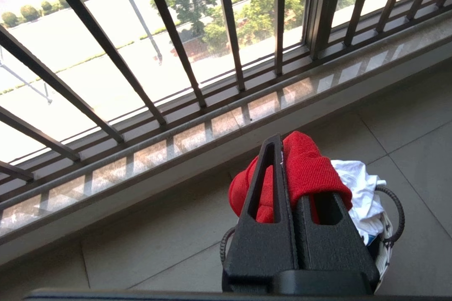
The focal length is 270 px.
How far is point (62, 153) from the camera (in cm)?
74.2
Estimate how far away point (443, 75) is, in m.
1.23
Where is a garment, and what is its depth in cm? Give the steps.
Position in the image: (361, 182)
Opposite edges: (354, 161), (379, 233)
Size in the image = sqrt((379 - 354)^2 + (233 - 161)^2) = 76 px
True size ≈ 18.8 cm
Distance = focal length * true size / size in the image = 270 * 18.8 / 76 = 66.8 cm
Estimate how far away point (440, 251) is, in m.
0.96
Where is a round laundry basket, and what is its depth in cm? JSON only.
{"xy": [387, 243], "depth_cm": 63.7}
